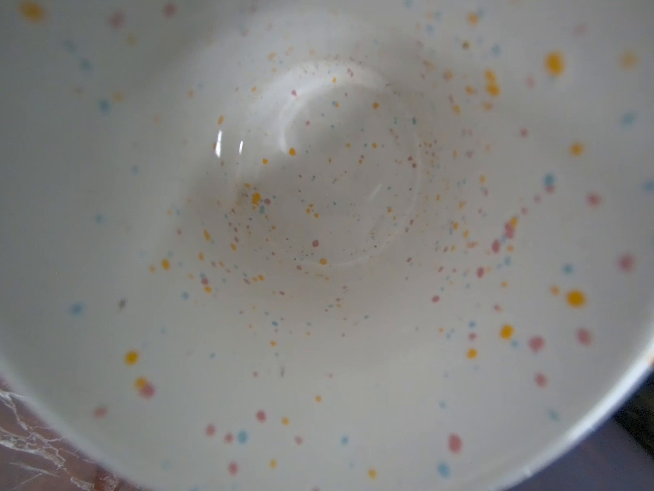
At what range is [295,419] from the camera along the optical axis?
63mm

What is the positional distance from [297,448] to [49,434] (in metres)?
0.233

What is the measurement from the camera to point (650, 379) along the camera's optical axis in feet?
0.282

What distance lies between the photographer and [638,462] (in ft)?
0.253

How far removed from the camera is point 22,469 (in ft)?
0.662

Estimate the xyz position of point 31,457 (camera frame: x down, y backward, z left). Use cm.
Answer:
(13.6, -19.7, 20.4)

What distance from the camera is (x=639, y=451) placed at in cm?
8.2

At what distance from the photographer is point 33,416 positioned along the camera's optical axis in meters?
0.183

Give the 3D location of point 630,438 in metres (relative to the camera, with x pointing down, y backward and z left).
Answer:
(0.059, -0.087, -0.099)

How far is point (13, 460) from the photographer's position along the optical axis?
19.9cm

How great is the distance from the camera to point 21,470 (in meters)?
0.202

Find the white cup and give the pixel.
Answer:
(327, 212)
